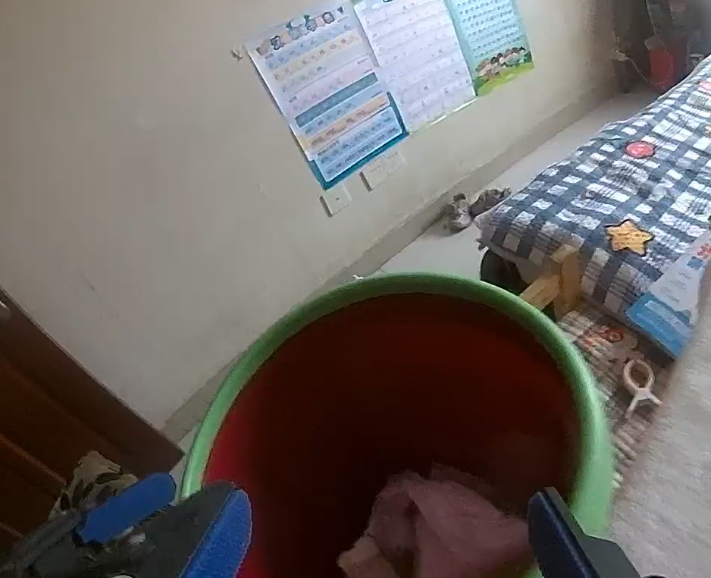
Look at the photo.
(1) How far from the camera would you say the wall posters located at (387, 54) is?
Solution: 1.49 metres.
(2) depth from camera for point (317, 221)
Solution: 1.60 metres.
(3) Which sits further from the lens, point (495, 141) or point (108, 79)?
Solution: Point (495, 141).
